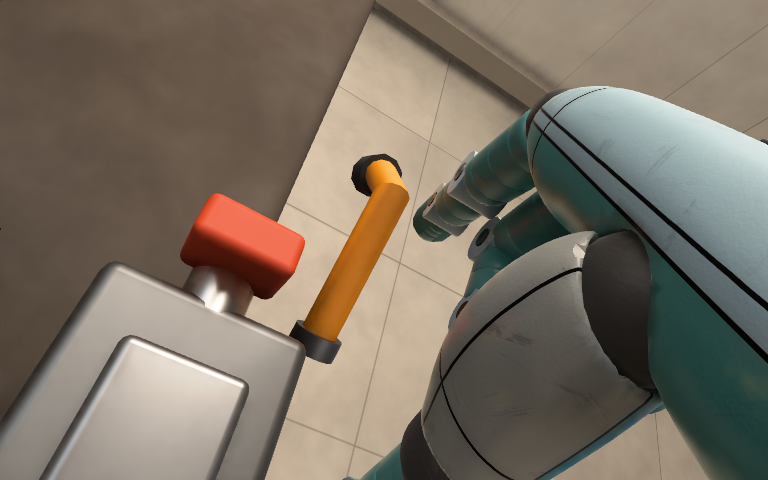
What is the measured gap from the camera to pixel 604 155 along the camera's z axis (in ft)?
0.325

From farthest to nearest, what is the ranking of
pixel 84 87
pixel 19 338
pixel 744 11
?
pixel 744 11
pixel 84 87
pixel 19 338

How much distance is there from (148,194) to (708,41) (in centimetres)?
180.5

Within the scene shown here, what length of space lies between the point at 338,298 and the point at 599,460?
1.371m

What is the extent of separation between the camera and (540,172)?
4.72 inches

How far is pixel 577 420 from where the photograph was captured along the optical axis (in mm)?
87

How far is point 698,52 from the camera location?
1624mm

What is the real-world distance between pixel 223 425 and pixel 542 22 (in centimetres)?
175.1

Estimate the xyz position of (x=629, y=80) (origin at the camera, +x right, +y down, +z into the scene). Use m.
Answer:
(0.812, -0.527, 1.745)

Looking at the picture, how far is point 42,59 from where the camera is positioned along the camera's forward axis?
0.291 m

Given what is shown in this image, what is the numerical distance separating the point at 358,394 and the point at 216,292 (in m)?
0.947

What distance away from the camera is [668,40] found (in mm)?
1615

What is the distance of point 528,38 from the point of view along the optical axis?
67.22 inches

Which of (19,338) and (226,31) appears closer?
(19,338)

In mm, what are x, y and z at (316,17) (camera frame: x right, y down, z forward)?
(-54, -179, 425)

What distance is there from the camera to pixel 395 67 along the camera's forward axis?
5.421 ft

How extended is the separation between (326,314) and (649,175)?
0.501 feet

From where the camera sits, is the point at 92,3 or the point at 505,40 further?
the point at 505,40

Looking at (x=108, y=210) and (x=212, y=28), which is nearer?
(x=108, y=210)

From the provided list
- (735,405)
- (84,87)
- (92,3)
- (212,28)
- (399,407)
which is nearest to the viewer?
(735,405)

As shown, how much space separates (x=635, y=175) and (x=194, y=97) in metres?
0.300

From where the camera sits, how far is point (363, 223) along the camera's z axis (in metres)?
0.221

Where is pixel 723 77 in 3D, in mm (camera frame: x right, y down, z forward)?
(1073, -514, 1668)
